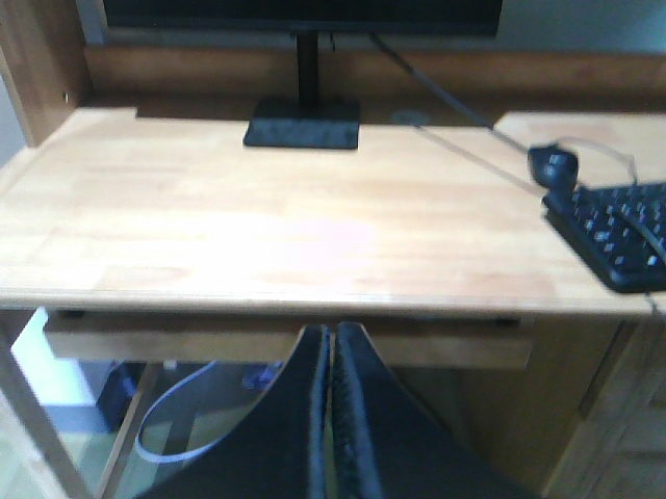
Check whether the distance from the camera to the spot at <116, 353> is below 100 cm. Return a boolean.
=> true
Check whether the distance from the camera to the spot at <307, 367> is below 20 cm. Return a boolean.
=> true
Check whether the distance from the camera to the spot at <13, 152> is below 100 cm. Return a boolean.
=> true
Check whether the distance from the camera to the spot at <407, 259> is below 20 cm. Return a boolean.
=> false
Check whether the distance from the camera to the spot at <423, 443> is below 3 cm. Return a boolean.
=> false
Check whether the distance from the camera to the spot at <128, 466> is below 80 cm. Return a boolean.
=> false
